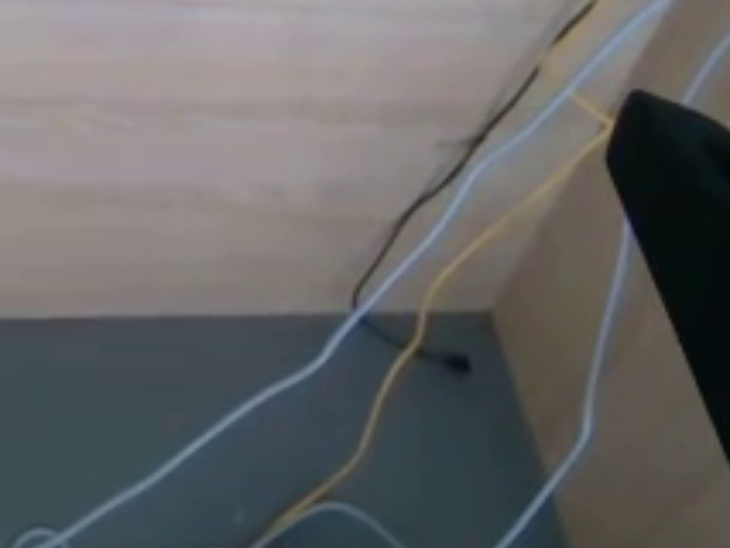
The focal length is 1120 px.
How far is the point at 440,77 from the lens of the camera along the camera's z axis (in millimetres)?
976

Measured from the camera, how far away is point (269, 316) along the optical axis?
117.6cm

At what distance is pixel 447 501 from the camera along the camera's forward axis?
44.50 inches

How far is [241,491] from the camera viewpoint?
107.0 centimetres

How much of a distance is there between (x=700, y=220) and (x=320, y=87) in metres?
0.839

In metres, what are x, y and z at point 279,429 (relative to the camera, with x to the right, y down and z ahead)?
(-0.085, 0.148, 1.114)

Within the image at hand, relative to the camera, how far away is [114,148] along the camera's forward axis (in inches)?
37.22

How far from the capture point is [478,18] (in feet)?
3.056

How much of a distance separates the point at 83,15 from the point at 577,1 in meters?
0.387

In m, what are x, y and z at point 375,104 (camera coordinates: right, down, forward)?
(0.006, -0.140, 0.980)

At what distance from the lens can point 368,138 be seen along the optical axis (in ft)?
3.327

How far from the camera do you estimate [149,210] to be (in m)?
1.019

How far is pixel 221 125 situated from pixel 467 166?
0.785 feet

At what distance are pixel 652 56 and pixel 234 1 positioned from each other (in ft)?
1.155

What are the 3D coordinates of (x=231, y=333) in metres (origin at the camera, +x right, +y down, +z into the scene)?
(-0.134, 0.062, 1.152)

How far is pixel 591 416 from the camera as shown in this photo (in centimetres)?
110.8

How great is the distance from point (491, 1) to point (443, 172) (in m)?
0.197

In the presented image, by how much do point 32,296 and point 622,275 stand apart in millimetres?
529
